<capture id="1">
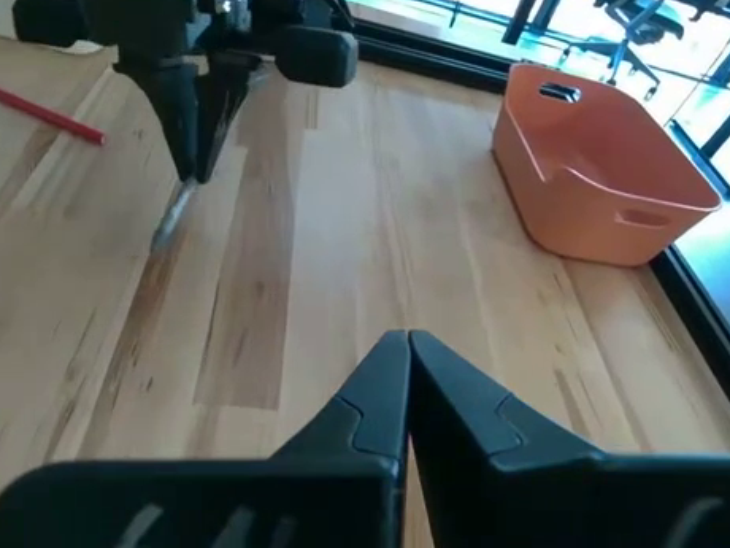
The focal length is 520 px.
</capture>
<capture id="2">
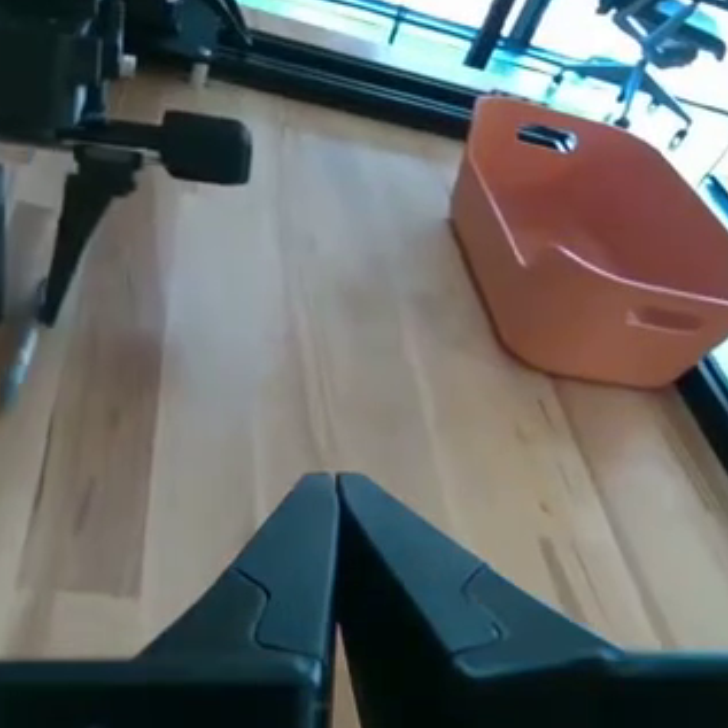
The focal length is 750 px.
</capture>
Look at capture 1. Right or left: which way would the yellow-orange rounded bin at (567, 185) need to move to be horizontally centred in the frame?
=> left
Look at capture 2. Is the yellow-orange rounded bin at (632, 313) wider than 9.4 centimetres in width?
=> Yes
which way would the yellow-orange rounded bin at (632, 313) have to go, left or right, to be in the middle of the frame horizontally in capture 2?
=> left
